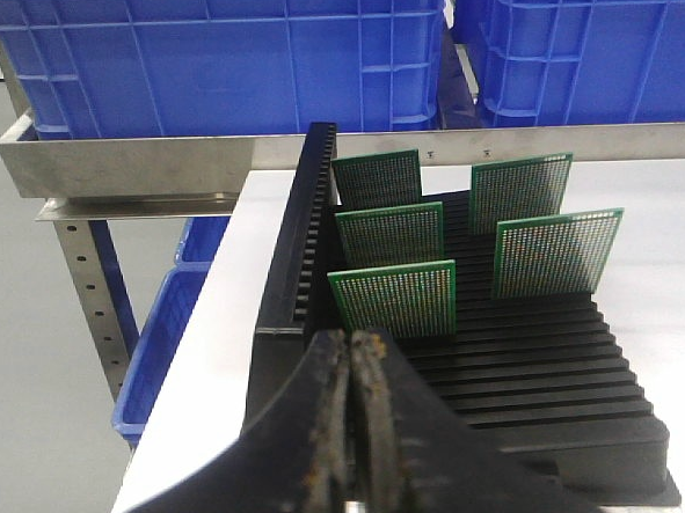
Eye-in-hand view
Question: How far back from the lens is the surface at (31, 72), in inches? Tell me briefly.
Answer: The surface at (31, 72) sits 21.2 in from the camera.

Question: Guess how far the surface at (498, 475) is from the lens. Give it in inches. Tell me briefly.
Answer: The camera sees the surface at (498, 475) at a depth of 2.7 in.

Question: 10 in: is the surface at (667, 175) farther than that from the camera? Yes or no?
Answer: Yes.

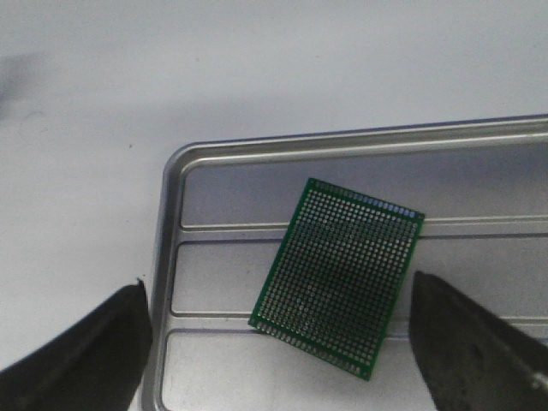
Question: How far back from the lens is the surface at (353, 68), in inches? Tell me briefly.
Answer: The surface at (353, 68) sits 9.7 in from the camera.

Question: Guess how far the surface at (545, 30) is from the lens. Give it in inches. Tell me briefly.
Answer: The camera sees the surface at (545, 30) at a depth of 9.0 in.

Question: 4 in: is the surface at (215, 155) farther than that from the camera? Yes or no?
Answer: Yes.

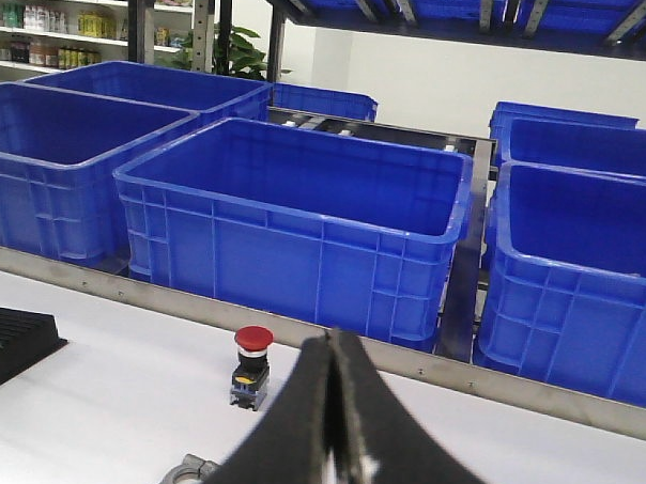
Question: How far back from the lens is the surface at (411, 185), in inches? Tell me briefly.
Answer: The surface at (411, 185) sits 33.8 in from the camera.

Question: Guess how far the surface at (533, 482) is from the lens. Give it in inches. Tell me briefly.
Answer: The camera sees the surface at (533, 482) at a depth of 19.4 in.

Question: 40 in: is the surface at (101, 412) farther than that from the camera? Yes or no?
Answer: No.

